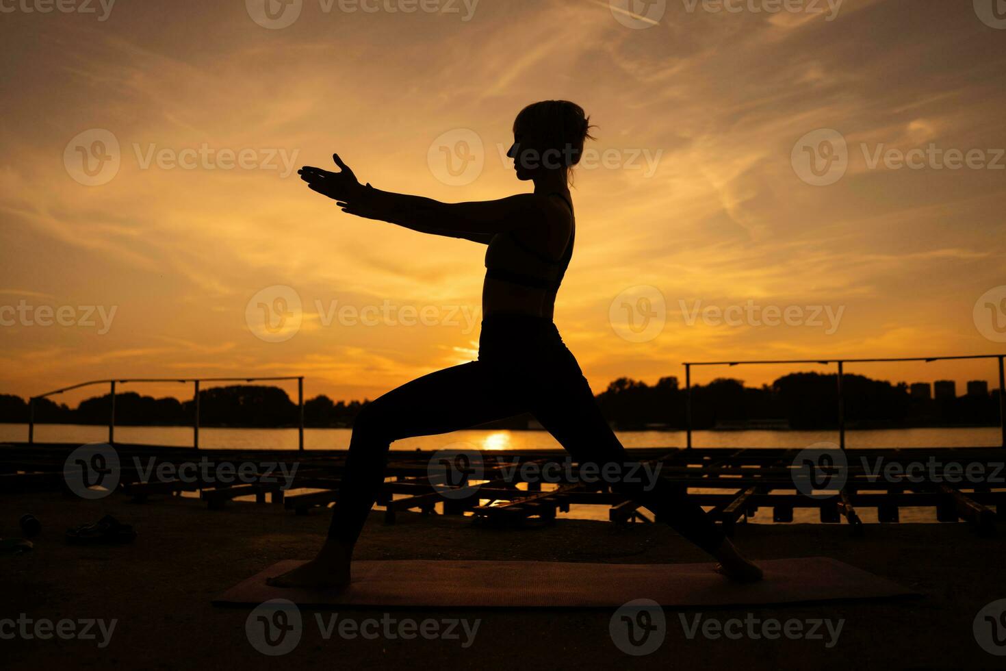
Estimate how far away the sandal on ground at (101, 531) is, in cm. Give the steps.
Edge pixels: (66, 534), (135, 532)
True span ~ 37.7 cm
Span in the image = sqrt((135 - 66)**2 + (534 - 532)**2) = 69 px
Focal length ~ 700 px
Depth = focal length * true span / span in the image = 700 * 37.7 / 69 = 382.5 cm
